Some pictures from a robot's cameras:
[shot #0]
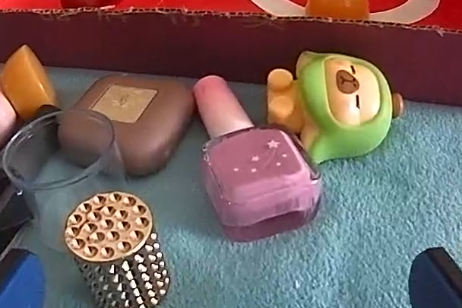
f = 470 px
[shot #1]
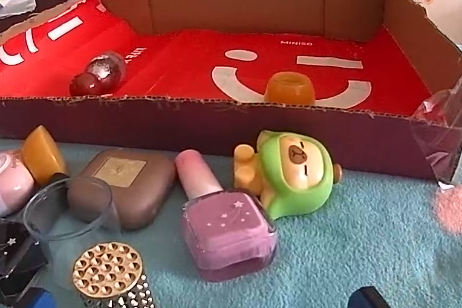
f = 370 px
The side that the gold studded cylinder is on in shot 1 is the left.
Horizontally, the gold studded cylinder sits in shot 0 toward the left.
